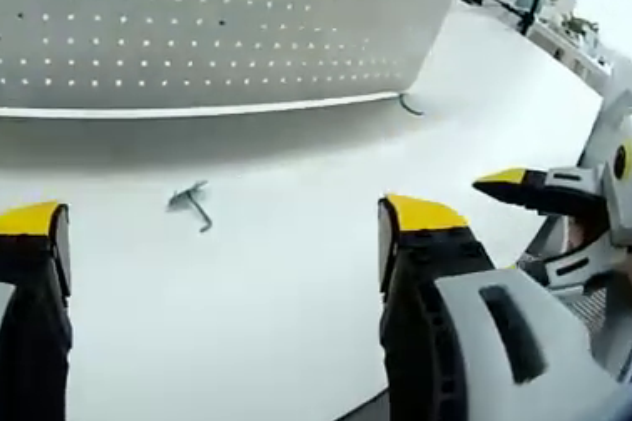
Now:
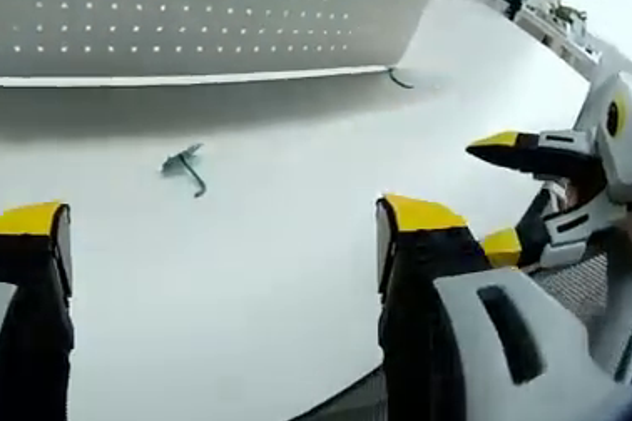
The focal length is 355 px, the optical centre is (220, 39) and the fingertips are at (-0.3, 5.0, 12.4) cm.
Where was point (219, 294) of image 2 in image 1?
[222, 326]
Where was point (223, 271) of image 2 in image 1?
[226, 304]
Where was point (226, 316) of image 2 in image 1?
[228, 346]
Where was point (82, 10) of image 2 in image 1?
[89, 45]
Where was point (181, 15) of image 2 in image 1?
[189, 50]
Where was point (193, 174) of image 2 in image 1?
[199, 210]
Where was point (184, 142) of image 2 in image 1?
[190, 177]
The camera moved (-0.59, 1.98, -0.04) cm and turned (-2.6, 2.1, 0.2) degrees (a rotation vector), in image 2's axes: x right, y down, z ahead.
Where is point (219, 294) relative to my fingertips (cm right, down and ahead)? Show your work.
Match in image 1: (222, 326)
Lens distortion: too large to triangulate
Depth by eye ≈ 21.2 cm
Right of the camera ≈ 0.0 cm
Down from the camera ≈ 18.8 cm
From the fingertips = (right, down, depth) − fingertips = (0.0, 18.8, 21.2) − (-0.3, 5.0, 12.4) = (0.3, 13.8, 8.8) cm
Between the fingers? no
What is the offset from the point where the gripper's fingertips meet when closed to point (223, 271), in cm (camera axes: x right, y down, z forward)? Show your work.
Match in image 1: (226, 304)
Lens distortion: too large to triangulate
Depth by eye ≈ 23.1 cm
Right of the camera ≈ 0.2 cm
Down from the camera ≈ 17.9 cm
From the fingertips = (right, down, depth) − fingertips = (0.2, 17.9, 23.1) − (-0.3, 5.0, 12.4) = (0.5, 12.9, 10.7) cm
Between the fingers? no
